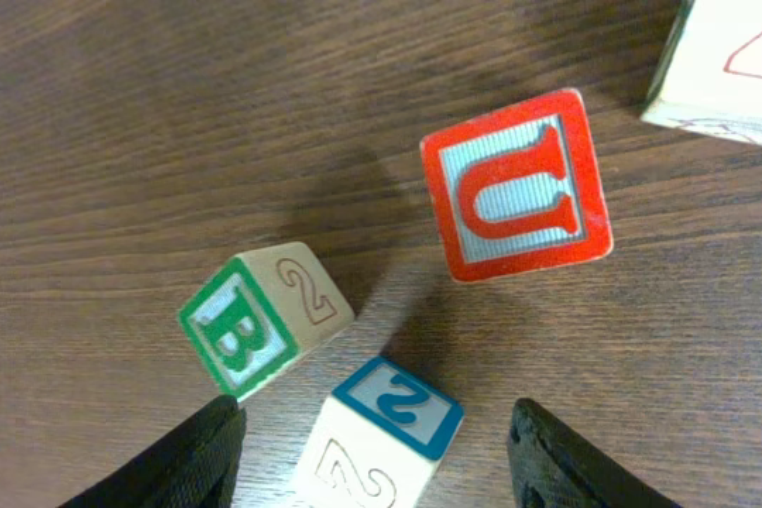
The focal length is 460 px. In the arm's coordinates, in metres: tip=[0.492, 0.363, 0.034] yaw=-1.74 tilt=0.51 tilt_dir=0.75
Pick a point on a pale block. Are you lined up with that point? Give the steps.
Pale block: at (387, 424)
Spot straight below the gripper: (428, 360)
Error right in the picture ≈ -0.002 m
Error up in the picture ≈ -0.006 m
Picture right, in the arm's axes = (cos(yaw), sin(yaw)) = (cos(-1.74), sin(-1.74)) = (-0.168, -0.986)
Picture up, in the arm's axes = (-sin(yaw), cos(yaw)) = (0.986, -0.168)
Move = error right × picture right + error up × picture up = -0.002 × (-0.168, -0.986) + (-0.006) × (0.986, -0.168) = (-0.006, 0.003) m
New position = tip + move = (0.492, 0.363) + (-0.006, 0.003) = (0.486, 0.366) m
Length of the move = √((-0.006)² + 0.003²) = 0.007 m
Lined up (within 0.02 m)? 0.007 < 0.02, so yes
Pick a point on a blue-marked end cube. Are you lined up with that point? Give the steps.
Blue-marked end cube: at (387, 395)
Spot straight below the gripper: (428, 360)
Error right in the picture ≈ -0.005 m
Error up in the picture ≈ -0.004 m
Picture right, in the arm's axes = (cos(yaw), sin(yaw)) = (cos(-1.74), sin(-1.74)) = (-0.168, -0.986)
Picture up, in the arm's axes = (-sin(yaw), cos(yaw)) = (0.986, -0.168)
Move = error right × picture right + error up × picture up = -0.005 × (-0.168, -0.986) + (-0.004) × (0.986, -0.168) = (-0.003, 0.006) m
New position = tip + move = (0.492, 0.363) + (-0.003, 0.006) = (0.489, 0.369) m
Length of the move = √((-0.003)² + 0.006²) = 0.007 m
Lined up (within 0.02 m)? 0.007 < 0.02, so yes
